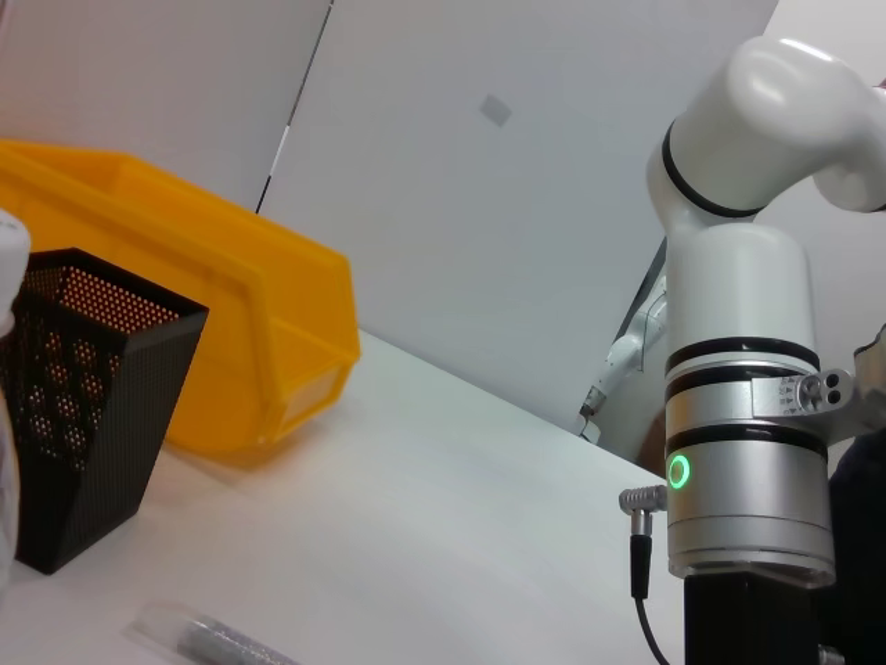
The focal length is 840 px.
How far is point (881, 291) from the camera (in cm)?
272.3
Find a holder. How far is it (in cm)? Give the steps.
Location: (75, 401)
Edge pixels: (21, 561), (125, 270)
Apparent span = sqrt((125 - 21)^2 + (561 - 270)^2) = 309 px
Real span ≈ 13.1 cm
Depth = focal length * real span / apparent span = 840 * 13.1 / 309 = 35.6 cm
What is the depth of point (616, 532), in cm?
64.0
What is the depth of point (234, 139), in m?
0.808
